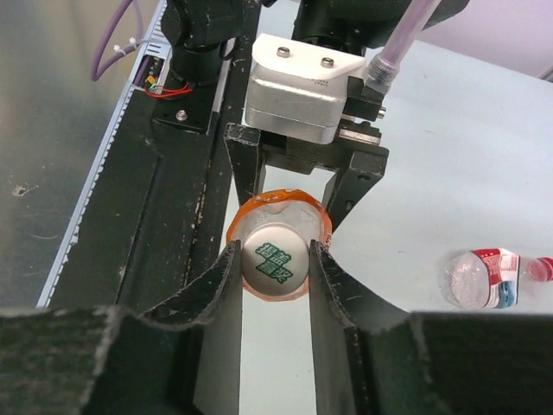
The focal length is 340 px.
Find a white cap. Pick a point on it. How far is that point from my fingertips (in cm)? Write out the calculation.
Where the fingertips would meet: pixel (277, 247), depth ≈ 14.9 cm
White cap: pixel (275, 251), depth ≈ 14.4 cm
Ahead = object depth - fingertip depth = 14.4 - 14.9 = -0.5 cm
Right of the fingertips ≈ -0.1 cm
Down from the fingertips ≈ 0.1 cm
Straight-line distance = √(ahead² + right² + down²) = √((-0.5)² + (-0.1)² + 0.1²) = 0.5 cm
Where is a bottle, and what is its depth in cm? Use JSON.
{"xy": [275, 225], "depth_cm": 14.7}
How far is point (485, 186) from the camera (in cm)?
55.3
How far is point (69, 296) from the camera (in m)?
0.327
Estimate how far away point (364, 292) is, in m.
0.088
